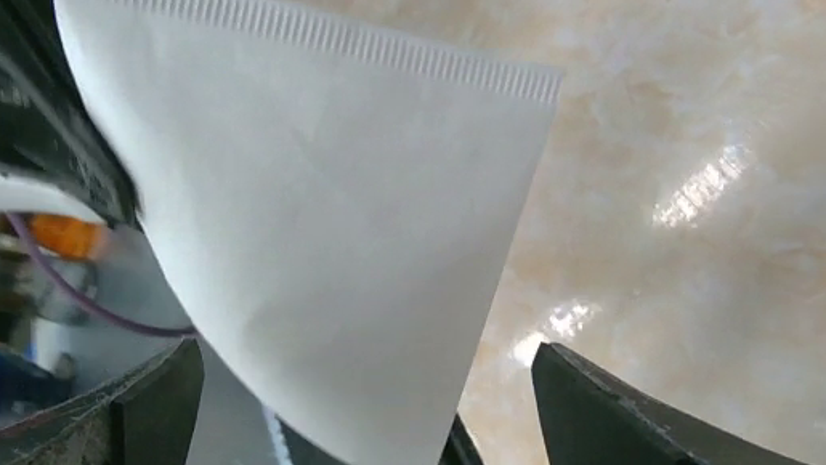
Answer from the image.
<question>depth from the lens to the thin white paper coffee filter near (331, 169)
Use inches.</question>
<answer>6</answer>
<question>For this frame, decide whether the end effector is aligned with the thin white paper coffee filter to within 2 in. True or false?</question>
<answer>True.</answer>
